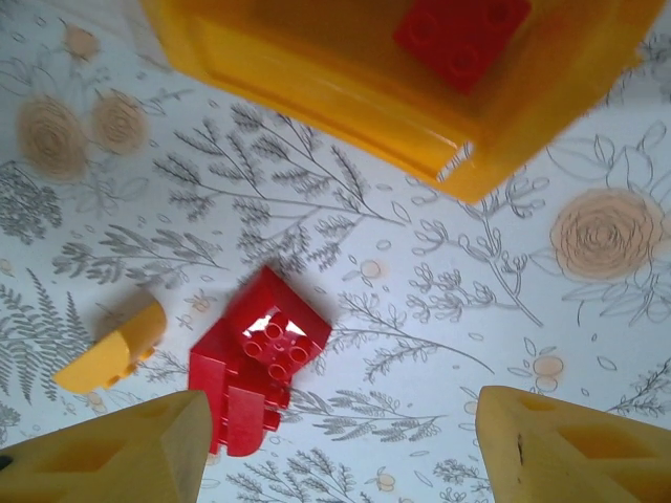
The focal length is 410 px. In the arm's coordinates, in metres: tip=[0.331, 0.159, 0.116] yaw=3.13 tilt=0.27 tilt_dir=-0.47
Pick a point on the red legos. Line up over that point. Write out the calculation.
Red legos: pixel (257, 362)
Spot straight below the gripper: (393, 259)
Error right in the picture ≈ -0.063 m
Error up in the picture ≈ -0.051 m
Picture right, in the arm's axes = (cos(yaw), sin(yaw)) = (cos(3.13), sin(3.13)) = (-1.000, 0.012)
Picture up, in the arm's axes = (-sin(yaw), cos(yaw)) = (-0.012, -1.000)
Move = error right × picture right + error up × picture up = -0.063 × (-1.000, 0.012) + (-0.051) × (-0.012, -1.000) = (0.064, 0.050) m
Goal = tip + move = (0.331, 0.159) + (0.064, 0.050) = (0.395, 0.209) m
Distance to move = √(0.064² + 0.050²) = 0.081 m
Lined up before moving (within 0.02 m)? 0.081 ≥ 0.02, so no
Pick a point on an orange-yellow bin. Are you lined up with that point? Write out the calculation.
Orange-yellow bin: pixel (346, 95)
Spot straight below the gripper: (393, 259)
Error right in the picture ≈ -0.011 m
Error up in the picture ≈ 0.069 m
Picture right, in the arm's axes = (cos(yaw), sin(yaw)) = (cos(3.13), sin(3.13)) = (-1.000, 0.012)
Picture up, in the arm's axes = (-sin(yaw), cos(yaw)) = (-0.012, -1.000)
Move = error right × picture right + error up × picture up = -0.011 × (-1.000, 0.012) + 0.069 × (-0.012, -1.000) = (0.010, -0.069) m
Goal = tip + move = (0.331, 0.159) + (0.010, -0.069) = (0.341, 0.090) m
Distance to move = √(0.010² + (-0.069)²) = 0.070 m
Lined up (within 0.02 m)? 0.070 ≥ 0.02, so no
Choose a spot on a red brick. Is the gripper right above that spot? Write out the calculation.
Red brick: pixel (460, 37)
Spot straight below the gripper: (393, 259)
Error right in the picture ≈ 0.022 m
Error up in the picture ≈ 0.086 m
Picture right, in the arm's axes = (cos(yaw), sin(yaw)) = (cos(3.13), sin(3.13)) = (-1.000, 0.012)
Picture up, in the arm's axes = (-sin(yaw), cos(yaw)) = (-0.012, -1.000)
Move = error right × picture right + error up × picture up = 0.022 × (-1.000, 0.012) + 0.086 × (-0.012, -1.000) = (-0.023, -0.086) m
Goal = tip + move = (0.331, 0.159) + (-0.023, -0.086) = (0.308, 0.073) m
Distance to move = √((-0.023)² + (-0.086)²) = 0.089 m
Lined up (within 0.02 m)? 0.089 ≥ 0.02, so no
